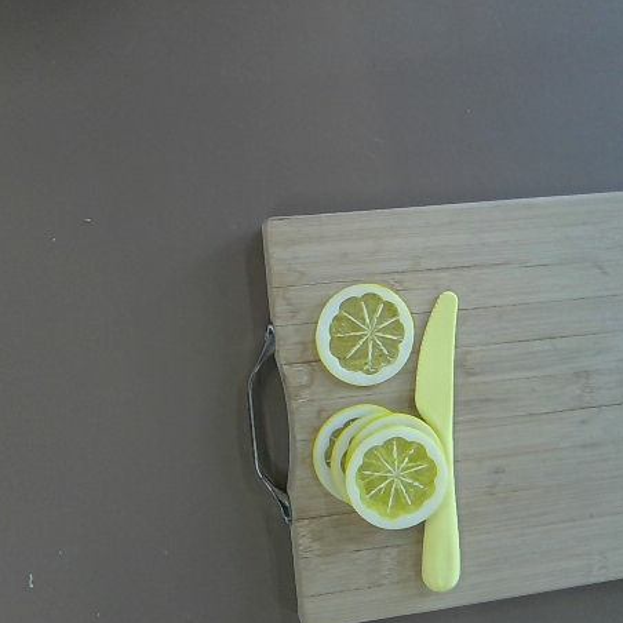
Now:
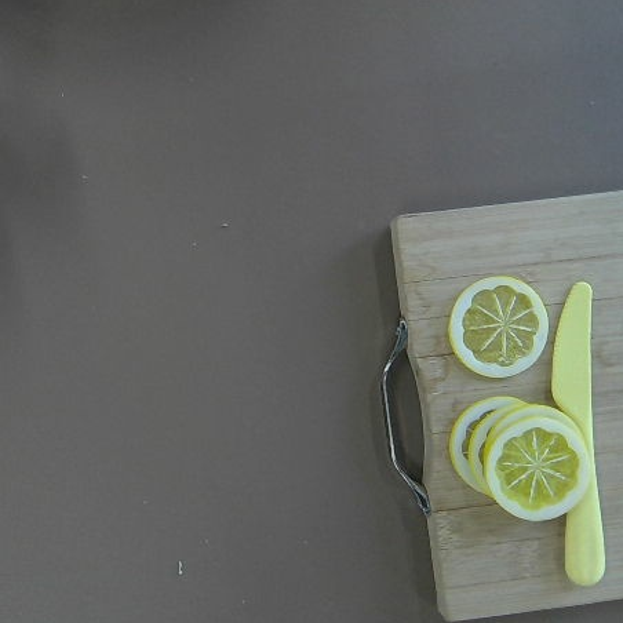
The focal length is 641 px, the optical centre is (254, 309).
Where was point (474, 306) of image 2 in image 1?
[341, 313]
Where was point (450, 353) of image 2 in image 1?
[316, 360]
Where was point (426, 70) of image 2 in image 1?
[304, 68]
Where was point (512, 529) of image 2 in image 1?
[371, 537]
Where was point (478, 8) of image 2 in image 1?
[359, 7]
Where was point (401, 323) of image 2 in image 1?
[269, 328]
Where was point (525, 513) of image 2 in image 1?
[383, 522]
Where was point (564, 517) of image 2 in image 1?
[422, 525]
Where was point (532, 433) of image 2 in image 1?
[393, 442]
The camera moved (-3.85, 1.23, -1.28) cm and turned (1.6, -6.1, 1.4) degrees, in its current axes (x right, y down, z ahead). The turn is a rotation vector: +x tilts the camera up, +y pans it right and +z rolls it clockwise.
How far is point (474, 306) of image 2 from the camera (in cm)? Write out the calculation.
In image 1: (341, 313)
Lens distortion: small
With the camera's turn undone = (341, 313) rotated by (-1.6, 6.1, -1.4) degrees = (412, 328)
Shift in x = 412 − 474 = -62 px
Pixels from centre = 412 − 254 = 158 px
Depth = (focal length × move right − pixels from centre × move ahead) / shift = (641 × (-3.85) − 158 × (-1.28)) / (-62) = (-2467.85 − (-202.24)) / (-62) = -2265.61 / (-62) = 36.5 cm
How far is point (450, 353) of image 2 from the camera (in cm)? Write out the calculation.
In image 1: (316, 360)
Lens distortion: small
With the camera's turn undone = (316, 360) rotated by (-1.6, 6.1, -1.4) degrees = (388, 377)
Shift in x = 388 − 450 = -62 px
Pixels from centre = 388 − 254 = 134 px
Depth = (focal length × move right − pixels from centre × move ahead) / shift = (641 × (-3.85) − 134 × (-1.28)) / (-62) = (-2467.85 − (-171.52)) / (-62) = -2296.33 / (-62) = 37.0 cm
